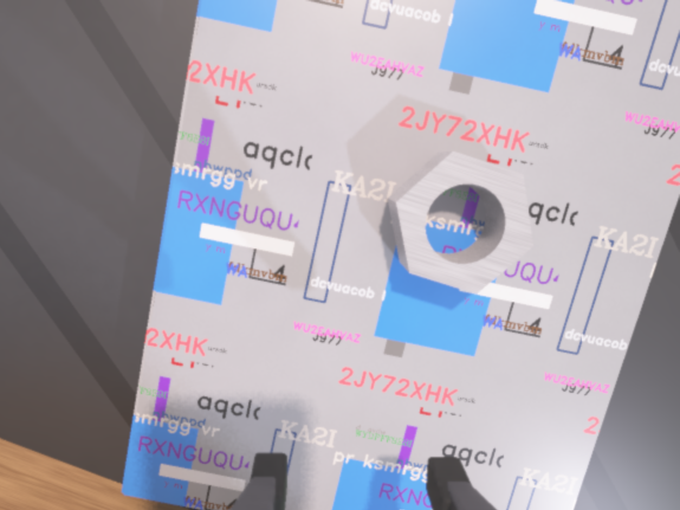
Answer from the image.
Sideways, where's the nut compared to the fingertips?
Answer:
right by 38 millimeters
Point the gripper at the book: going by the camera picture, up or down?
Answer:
up
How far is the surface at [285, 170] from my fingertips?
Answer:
82 millimeters
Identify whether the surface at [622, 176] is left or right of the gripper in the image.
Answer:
right
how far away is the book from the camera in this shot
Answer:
170 millimeters
